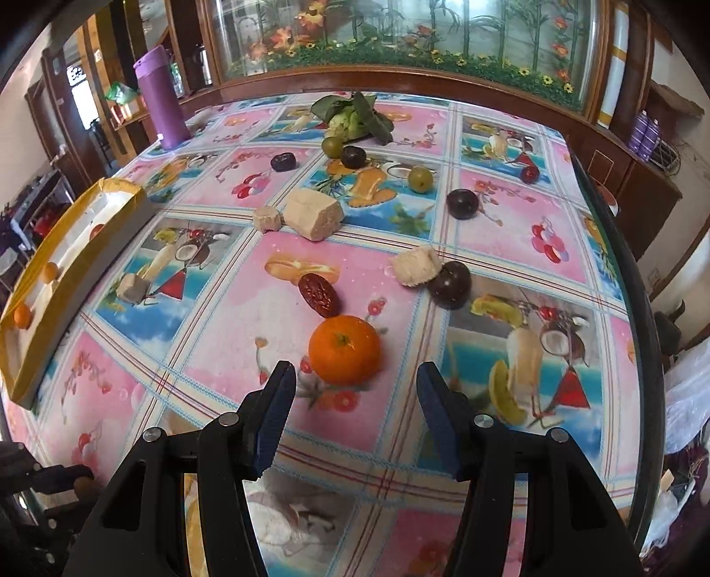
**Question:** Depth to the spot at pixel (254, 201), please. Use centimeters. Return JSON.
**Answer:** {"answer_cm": 23}

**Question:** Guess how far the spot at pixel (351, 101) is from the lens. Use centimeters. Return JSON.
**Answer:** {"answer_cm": 27}

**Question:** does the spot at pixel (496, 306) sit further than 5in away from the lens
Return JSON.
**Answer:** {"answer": true}

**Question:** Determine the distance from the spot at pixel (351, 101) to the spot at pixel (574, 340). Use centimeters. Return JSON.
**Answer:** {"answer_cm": 33}

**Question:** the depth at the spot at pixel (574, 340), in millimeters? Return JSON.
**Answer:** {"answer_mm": 140}

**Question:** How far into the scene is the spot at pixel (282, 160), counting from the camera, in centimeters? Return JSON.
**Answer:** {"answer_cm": 25}

